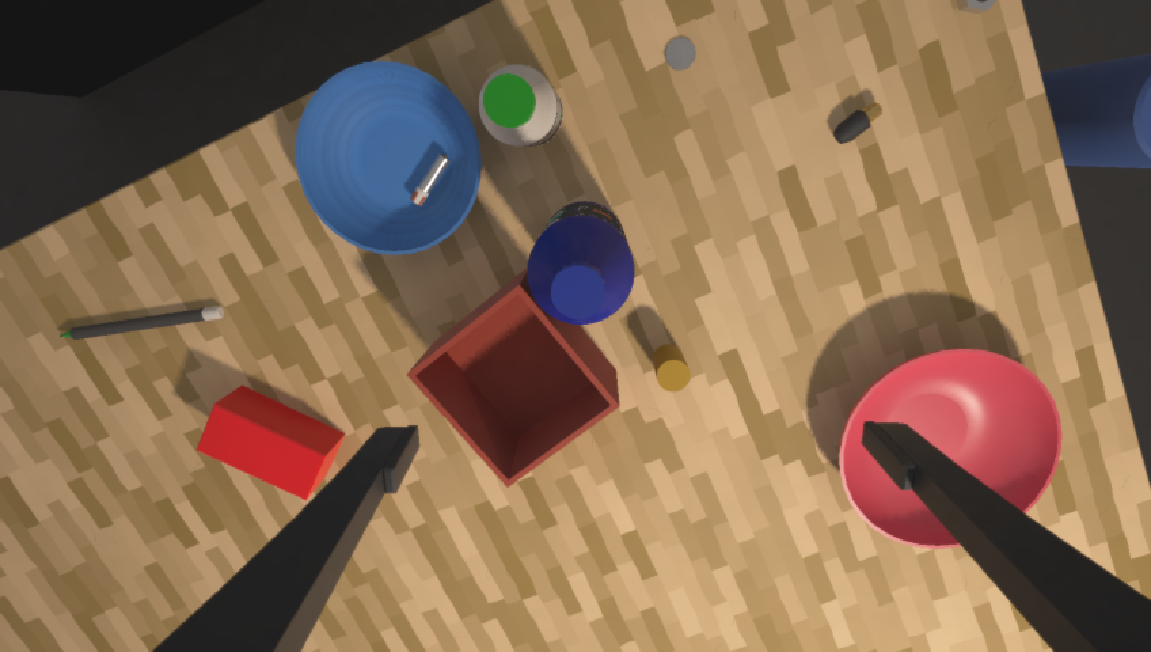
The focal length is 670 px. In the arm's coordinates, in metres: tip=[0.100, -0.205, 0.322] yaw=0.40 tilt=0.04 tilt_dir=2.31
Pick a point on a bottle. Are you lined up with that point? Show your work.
Bottle: pixel (580, 277)
Where the gripper would land: (610, 241)
Offset right in the image ≈ -0.017 m
Offset up in the image ≈ -0.012 m
Image right, in the arm's axes = (cos(yaw), sin(yaw)) = (cos(0.40), sin(0.40)) = (0.921, 0.389)
Image up, in the arm's axes = (-sin(yaw), cos(yaw)) = (-0.389, 0.921)
Move = offset right × image right + offset up × image up = -0.017 × (0.921, 0.389) + (-0.012) × (-0.389, 0.921) = (-0.011, -0.018) m
Goal = tip + move = (0.100, -0.205) + (-0.011, -0.018) = (0.089, -0.223) m
Length of the move = √((-0.011)² + (-0.018)²) = 0.021 m
Lined up (within 0.02 m)? 0.021 ≥ 0.02, so no
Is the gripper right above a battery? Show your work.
Battery: pixel (429, 178)
Where the gripper would land: (610, 241)
Offset right in the image ≈ -0.141 m
Offset up in the image ≈ 0.035 m
Image right, in the arm's axes = (cos(yaw), sin(yaw)) = (cos(0.40), sin(0.40)) = (0.921, 0.389)
Image up, in the arm's axes = (-sin(yaw), cos(yaw)) = (-0.389, 0.921)
Move = offset right × image right + offset up × image up = -0.141 × (0.921, 0.389) + 0.035 × (-0.389, 0.921) = (-0.143, -0.023) m
Goal = tip + move = (0.100, -0.205) + (-0.143, -0.023) = (-0.043, -0.228) m
Length of the move = √((-0.143)² + (-0.023)²) = 0.145 m
Lined up (within 0.02 m)? 0.145 ≥ 0.02, so no
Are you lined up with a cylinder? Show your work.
Cylinder: pixel (671, 368)
Where the gripper would land: (610, 241)
Offset right in the image ≈ 0.050 m
Offset up in the image ≈ -0.117 m
Image right, in the arm's axes = (cos(yaw), sin(yaw)) = (cos(0.40), sin(0.40)) = (0.921, 0.389)
Image up, in the arm's axes = (-sin(yaw), cos(yaw)) = (-0.389, 0.921)
Move = offset right × image right + offset up × image up = 0.050 × (0.921, 0.389) + (-0.117) × (-0.389, 0.921) = (0.092, -0.088) m
Goal = tip + move = (0.100, -0.205) + (0.092, -0.088) = (0.192, -0.293) m
Length of the move = √(0.092² + (-0.088)²) = 0.127 m
Lined up (within 0.02 m)? 0.127 ≥ 0.02, so no
